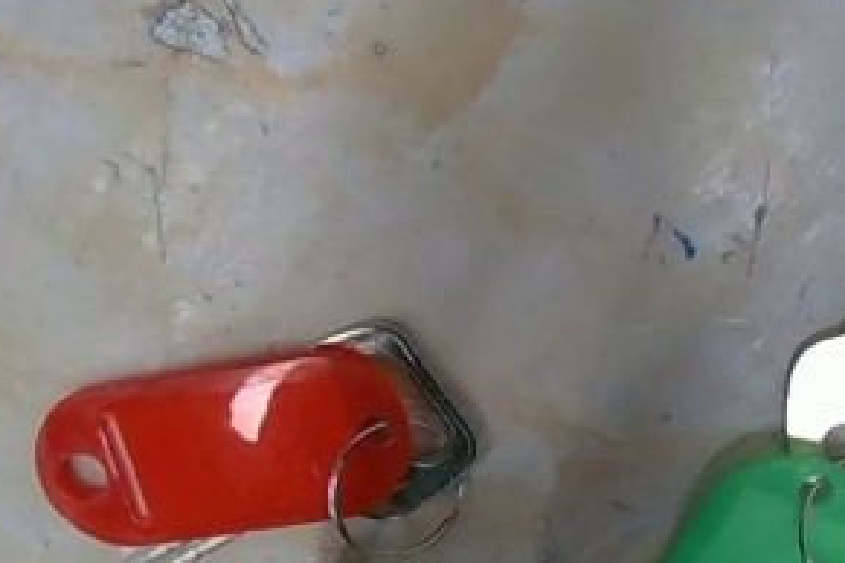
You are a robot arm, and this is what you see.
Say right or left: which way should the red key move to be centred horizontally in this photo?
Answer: Right.
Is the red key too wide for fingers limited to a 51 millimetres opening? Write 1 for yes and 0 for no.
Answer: 0
